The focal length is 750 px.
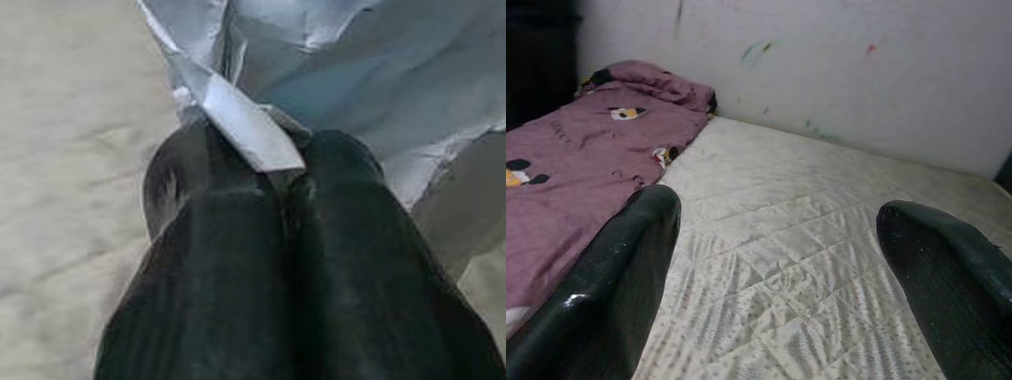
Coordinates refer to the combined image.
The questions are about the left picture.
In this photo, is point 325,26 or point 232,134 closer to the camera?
point 232,134

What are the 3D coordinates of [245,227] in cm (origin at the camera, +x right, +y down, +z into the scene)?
(-0.1, 0.3, 7.0)

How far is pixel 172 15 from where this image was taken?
106 millimetres

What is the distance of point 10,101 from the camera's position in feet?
2.882

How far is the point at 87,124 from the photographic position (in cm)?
84.9

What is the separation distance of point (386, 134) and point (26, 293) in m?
0.562

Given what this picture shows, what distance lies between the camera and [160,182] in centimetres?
8.8

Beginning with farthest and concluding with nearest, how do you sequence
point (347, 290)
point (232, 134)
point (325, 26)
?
point (325, 26) > point (232, 134) > point (347, 290)

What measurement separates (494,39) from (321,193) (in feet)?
0.164

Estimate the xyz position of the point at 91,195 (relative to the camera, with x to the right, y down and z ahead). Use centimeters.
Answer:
(-16.1, 0.6, 74.9)

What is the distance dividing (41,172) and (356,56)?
0.697m

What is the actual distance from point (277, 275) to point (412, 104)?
57mm

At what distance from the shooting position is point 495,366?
2.69 inches

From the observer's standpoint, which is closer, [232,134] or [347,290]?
[347,290]

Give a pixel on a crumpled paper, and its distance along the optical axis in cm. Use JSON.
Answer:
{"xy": [373, 56], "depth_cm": 11.3}

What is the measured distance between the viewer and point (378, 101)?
11.6 cm

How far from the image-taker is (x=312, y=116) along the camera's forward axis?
116mm

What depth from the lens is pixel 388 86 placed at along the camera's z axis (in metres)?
0.115
